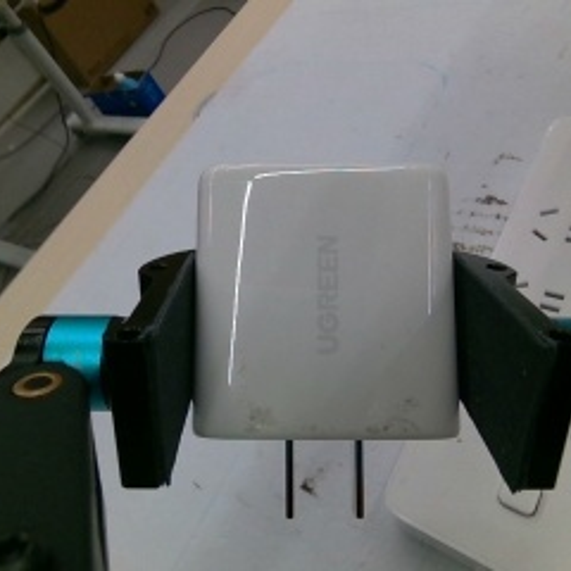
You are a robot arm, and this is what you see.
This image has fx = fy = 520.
(1) How wide is the white UGREEN wall charger where the fingers would close on it?
Solution: 0.044 meters
(2) Could you estimate how far the white UGREEN wall charger is from the camera?
Solution: 0.088 meters
